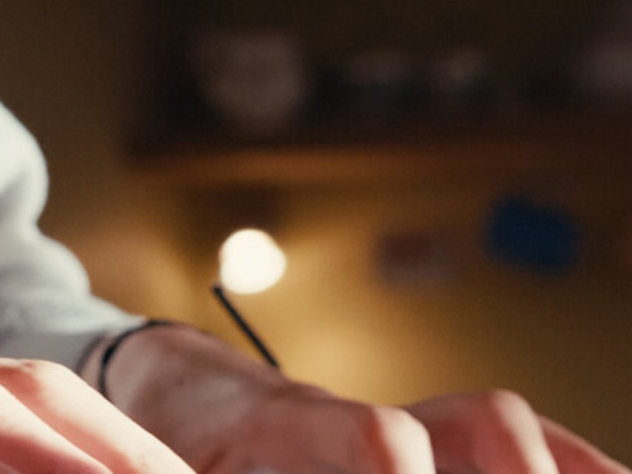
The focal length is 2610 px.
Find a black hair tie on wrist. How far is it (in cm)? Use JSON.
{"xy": [120, 343], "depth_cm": 81.9}
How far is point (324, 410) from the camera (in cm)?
71.8
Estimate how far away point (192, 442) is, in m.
0.780
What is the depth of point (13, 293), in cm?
89.1
